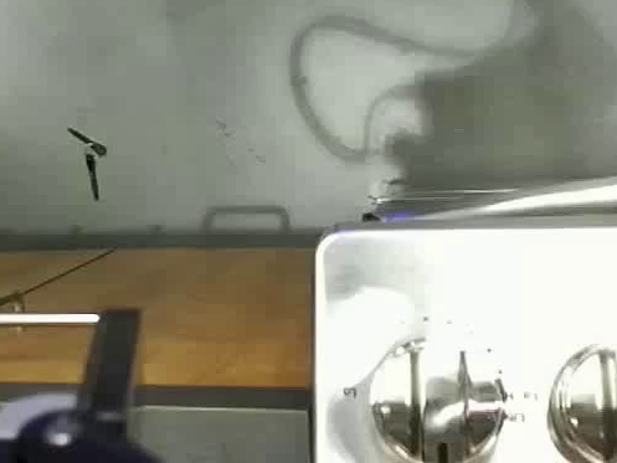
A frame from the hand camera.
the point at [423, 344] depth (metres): 0.36
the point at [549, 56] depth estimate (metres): 1.22
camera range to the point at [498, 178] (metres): 1.26
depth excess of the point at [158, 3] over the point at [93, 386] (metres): 1.13
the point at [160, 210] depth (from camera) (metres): 1.31
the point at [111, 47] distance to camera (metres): 1.27
